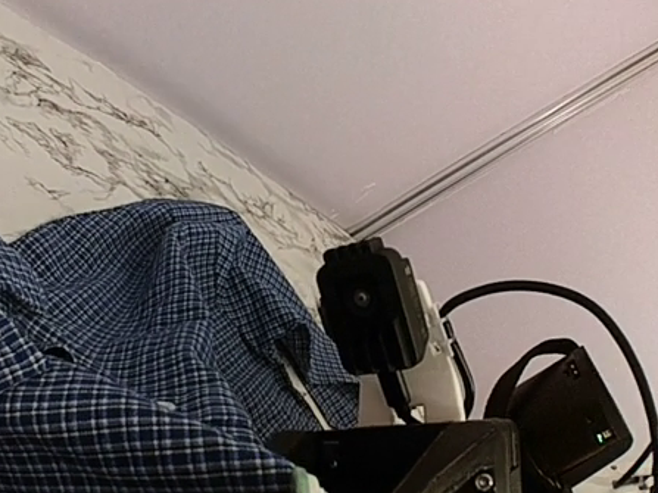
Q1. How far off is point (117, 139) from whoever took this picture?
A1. 416 mm or so.

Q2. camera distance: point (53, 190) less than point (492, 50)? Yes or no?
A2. Yes.

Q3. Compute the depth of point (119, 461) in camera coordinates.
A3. Close to 123 mm.

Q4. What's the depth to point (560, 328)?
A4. 765 mm from the camera.

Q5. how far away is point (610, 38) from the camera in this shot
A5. It's roughly 760 mm from the lens.

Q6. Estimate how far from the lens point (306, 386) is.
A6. It's 454 mm away.

